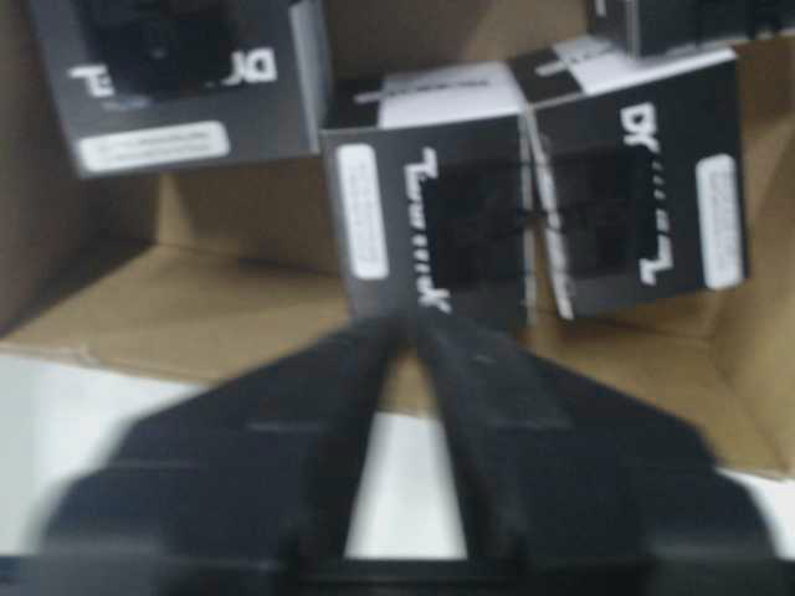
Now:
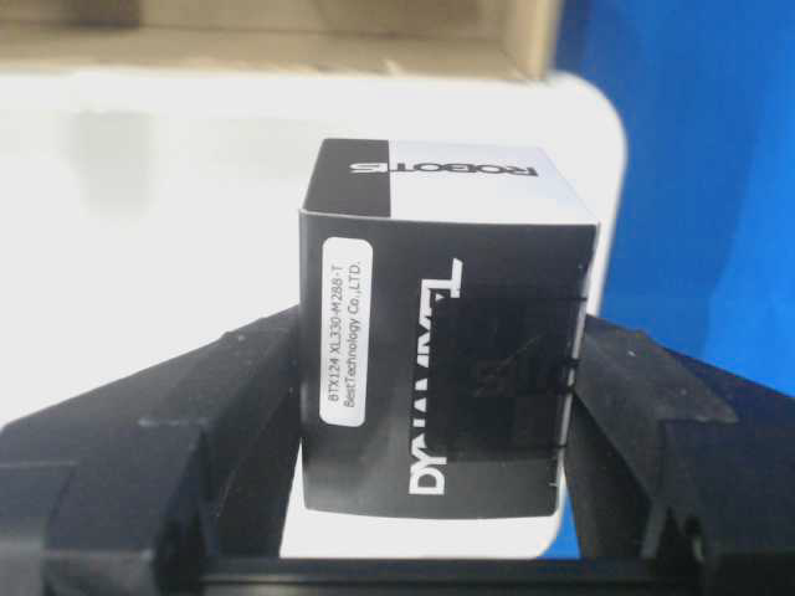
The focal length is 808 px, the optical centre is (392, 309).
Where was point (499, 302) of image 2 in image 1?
moved
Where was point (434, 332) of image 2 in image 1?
moved
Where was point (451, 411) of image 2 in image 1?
moved
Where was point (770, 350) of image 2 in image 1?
out of view
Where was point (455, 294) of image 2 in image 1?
moved
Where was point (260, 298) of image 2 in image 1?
[394, 542]
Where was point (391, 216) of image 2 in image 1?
moved
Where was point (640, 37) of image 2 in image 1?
out of view
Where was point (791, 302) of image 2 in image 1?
out of view
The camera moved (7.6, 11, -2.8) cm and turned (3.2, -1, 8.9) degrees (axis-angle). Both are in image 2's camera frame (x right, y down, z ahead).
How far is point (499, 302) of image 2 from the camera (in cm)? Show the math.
In image 1: it moved, so can't triangulate
Estimated depth ≈ 12.2 cm
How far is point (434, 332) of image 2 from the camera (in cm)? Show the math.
In image 1: it moved, so can't triangulate
Estimated depth ≈ 12.4 cm
